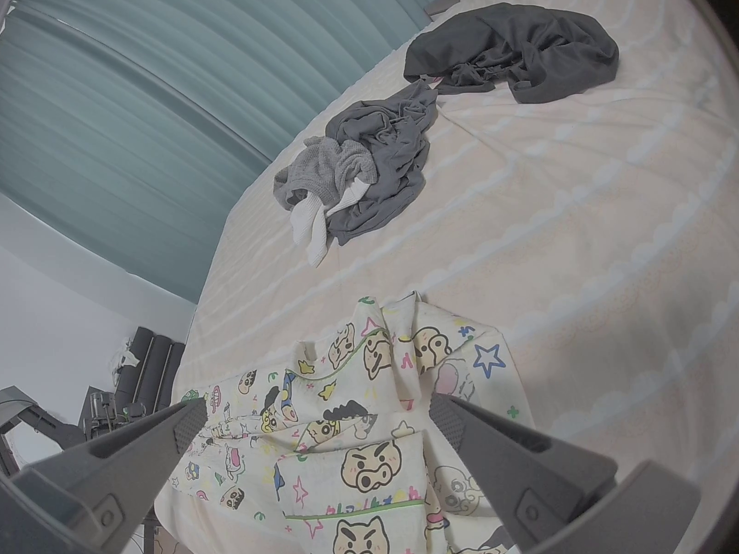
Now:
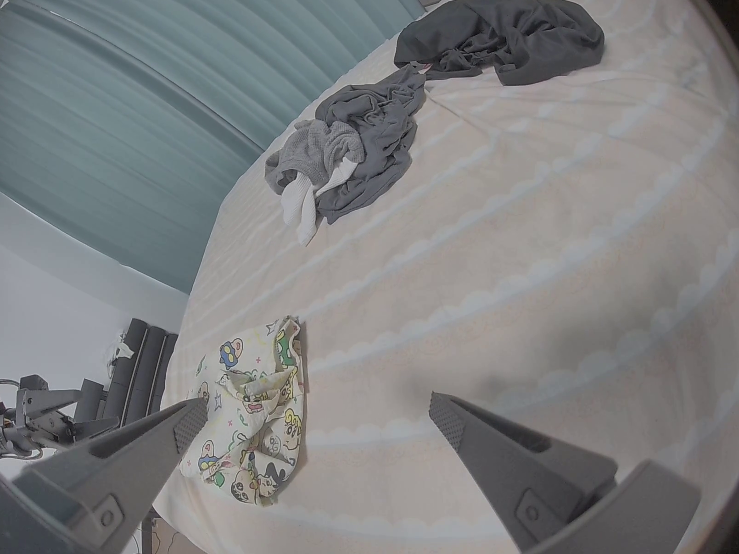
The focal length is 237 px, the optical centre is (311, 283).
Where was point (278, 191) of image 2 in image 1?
[287, 207]
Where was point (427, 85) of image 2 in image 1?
[439, 100]
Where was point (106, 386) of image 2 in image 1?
[111, 394]
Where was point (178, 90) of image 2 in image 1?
[185, 101]
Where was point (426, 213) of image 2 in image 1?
[442, 240]
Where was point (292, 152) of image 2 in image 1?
[302, 171]
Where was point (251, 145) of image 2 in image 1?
[258, 155]
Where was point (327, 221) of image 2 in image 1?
[338, 242]
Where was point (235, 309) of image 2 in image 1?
[244, 328]
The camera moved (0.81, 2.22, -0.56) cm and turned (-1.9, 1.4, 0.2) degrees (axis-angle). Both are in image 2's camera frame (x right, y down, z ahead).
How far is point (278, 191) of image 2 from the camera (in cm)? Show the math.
Same point in image 1: (287, 207)
Lens distortion: small
With the camera's turn undone = (287, 207) rotated by (1.9, -1.4, -0.2) degrees = (281, 198)
Parallax in y = 198 - 191 = 7 px, too small to triangulate
Depth ≈ 56.0 cm
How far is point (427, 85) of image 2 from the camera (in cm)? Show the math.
Same point in image 1: (439, 100)
Lens distortion: too large to triangulate
Depth ≈ 33.8 cm
